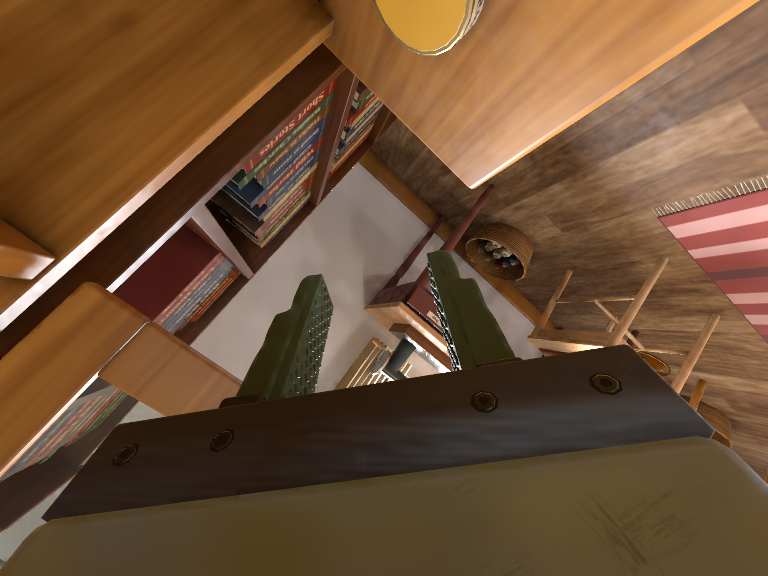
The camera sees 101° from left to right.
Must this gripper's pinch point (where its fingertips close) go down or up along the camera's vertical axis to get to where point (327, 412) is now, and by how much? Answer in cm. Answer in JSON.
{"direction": "down", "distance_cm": 2.8}

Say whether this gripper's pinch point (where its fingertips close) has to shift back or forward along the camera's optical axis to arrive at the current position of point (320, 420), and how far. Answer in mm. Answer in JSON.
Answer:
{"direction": "back", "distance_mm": 91}

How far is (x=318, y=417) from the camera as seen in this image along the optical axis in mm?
62

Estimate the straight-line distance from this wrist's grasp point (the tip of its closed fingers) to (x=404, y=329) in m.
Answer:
1.285

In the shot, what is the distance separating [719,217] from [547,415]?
1.468 m

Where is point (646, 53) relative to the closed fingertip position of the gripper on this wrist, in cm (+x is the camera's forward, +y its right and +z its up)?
(4.3, 16.3, 14.0)

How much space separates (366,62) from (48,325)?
358 mm

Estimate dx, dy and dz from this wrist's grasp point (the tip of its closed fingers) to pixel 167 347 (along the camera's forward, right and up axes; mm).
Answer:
(100, -168, -50)

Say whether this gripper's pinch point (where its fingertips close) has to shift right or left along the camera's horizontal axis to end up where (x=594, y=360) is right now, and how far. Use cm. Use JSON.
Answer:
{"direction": "right", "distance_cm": 4.2}

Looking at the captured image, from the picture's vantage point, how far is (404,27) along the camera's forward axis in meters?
0.253

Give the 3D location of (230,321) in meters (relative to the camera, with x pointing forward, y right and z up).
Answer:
(1.658, -0.796, -0.174)

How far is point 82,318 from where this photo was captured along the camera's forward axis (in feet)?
0.769

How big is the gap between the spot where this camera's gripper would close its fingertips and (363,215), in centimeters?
182.7

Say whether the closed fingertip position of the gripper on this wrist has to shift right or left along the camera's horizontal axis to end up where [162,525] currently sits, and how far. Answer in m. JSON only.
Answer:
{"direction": "left", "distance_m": 0.031}

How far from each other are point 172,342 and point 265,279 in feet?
5.081

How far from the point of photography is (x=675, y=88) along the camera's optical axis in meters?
0.854

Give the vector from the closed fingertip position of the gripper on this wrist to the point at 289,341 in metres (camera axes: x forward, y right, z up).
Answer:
(-0.045, -0.029, -0.021)

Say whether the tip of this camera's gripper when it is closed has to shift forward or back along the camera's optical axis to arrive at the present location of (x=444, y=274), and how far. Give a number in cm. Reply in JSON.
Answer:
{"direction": "back", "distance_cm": 2.8}

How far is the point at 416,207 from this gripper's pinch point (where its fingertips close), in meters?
1.945

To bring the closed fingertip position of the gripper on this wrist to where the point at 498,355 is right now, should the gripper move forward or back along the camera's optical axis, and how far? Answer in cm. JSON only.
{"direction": "back", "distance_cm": 7.0}
